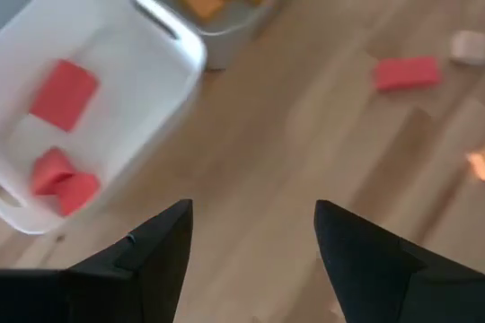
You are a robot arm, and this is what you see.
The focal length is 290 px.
On a mirror-reversed display of this view, which side of the small pale cube located at (470,41) would the red block located at (66,90) show up on, left or right?
Options: right | left
right

Looking at a see-through print of this image from the printed side, is the red block located at (66,90) to the right or left of the small pale cube located at (470,41)?
Options: right | left
left

Does the white bin located at (131,41) come before or after the image centre in a left-to-right scan?
Options: before | after
before

If you stood beside the camera facing the same way as the lens, which side is the white bin located at (131,41) on, left or right?
Options: right | left
left

